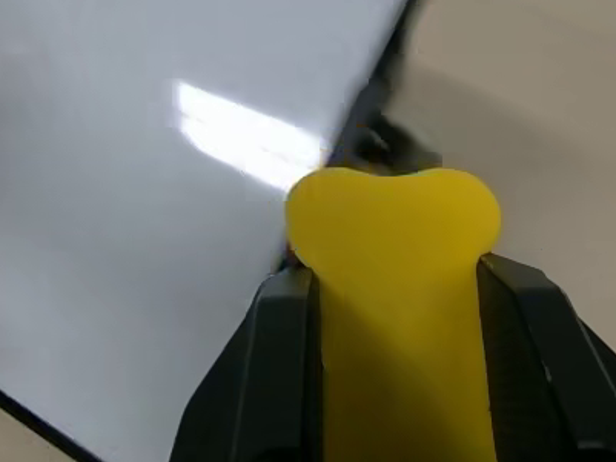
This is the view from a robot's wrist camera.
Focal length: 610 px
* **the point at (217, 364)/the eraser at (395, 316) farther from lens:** The eraser at (395, 316)
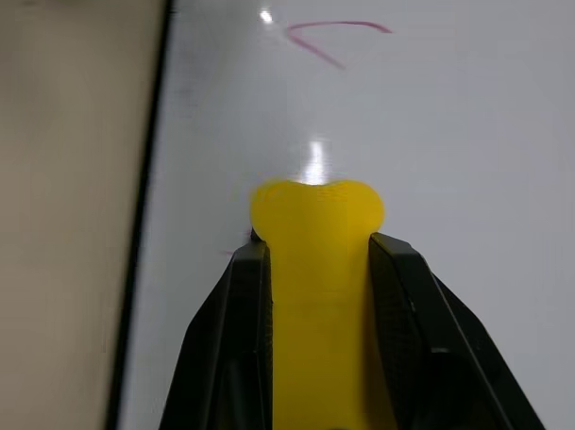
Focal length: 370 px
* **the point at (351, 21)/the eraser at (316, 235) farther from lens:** The point at (351, 21)
